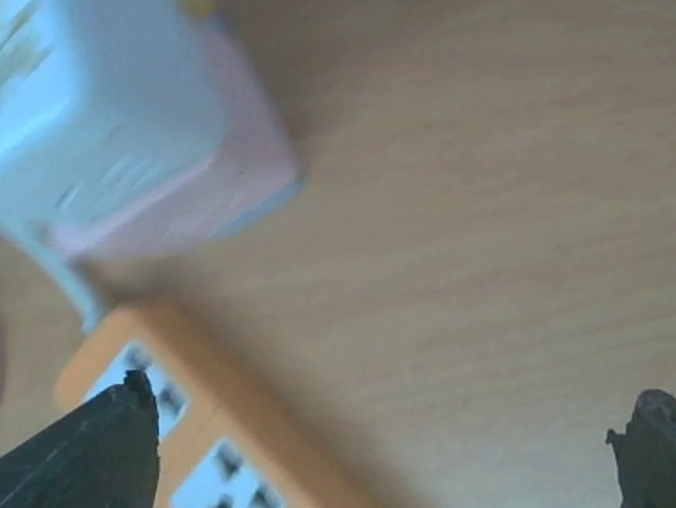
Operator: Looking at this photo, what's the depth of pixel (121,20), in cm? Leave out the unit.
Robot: 14.9
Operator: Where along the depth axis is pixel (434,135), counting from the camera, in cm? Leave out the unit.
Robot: 25.3
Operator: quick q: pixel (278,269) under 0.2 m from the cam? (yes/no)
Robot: No
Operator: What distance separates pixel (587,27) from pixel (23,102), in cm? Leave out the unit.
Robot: 18.8
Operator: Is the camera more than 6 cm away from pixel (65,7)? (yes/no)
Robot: Yes
